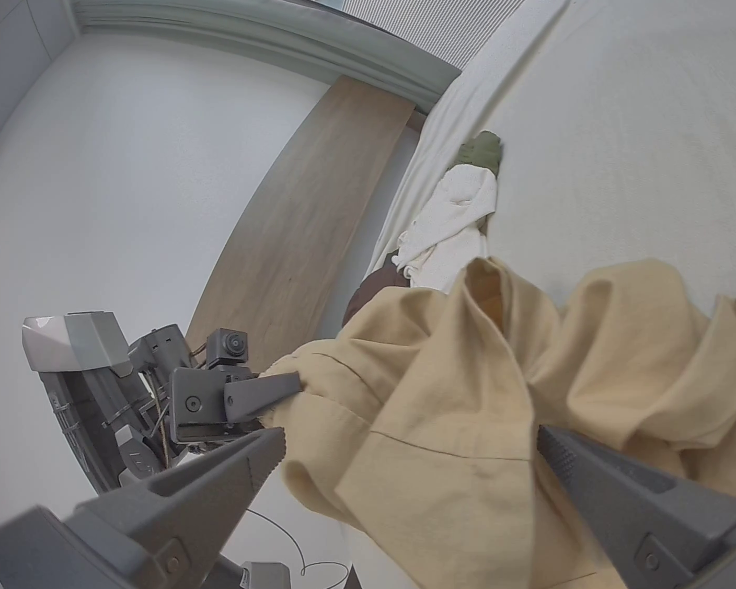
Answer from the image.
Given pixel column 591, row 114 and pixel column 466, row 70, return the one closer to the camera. pixel column 591, row 114
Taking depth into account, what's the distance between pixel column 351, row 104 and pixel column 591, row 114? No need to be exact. about 1.15 m
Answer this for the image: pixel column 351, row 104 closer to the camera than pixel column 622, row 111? no
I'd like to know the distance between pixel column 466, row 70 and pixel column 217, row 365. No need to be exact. about 1.17 m
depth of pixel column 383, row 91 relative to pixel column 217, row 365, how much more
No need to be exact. about 0.88 m
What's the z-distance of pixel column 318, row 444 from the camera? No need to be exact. about 0.12 m
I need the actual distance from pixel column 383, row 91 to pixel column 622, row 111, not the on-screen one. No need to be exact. about 1.27 m
